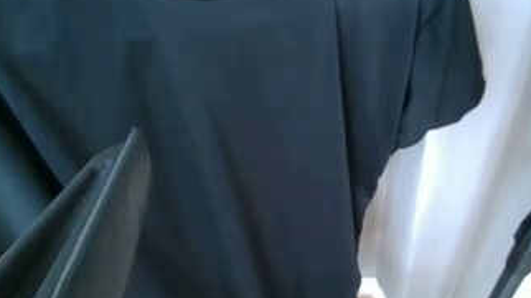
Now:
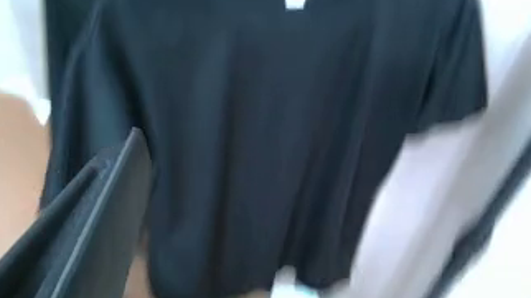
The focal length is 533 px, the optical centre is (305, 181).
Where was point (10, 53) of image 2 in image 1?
hidden
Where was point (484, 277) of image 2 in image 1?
out of view
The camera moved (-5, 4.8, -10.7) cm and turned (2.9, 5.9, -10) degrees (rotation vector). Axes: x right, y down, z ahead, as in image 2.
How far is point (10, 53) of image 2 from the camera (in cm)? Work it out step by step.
Match in image 1: hidden, so can't triangulate
Depth ≈ 147.9 cm
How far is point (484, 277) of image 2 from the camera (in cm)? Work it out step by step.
Match in image 1: out of view, so can't triangulate
Depth ≈ 100.3 cm
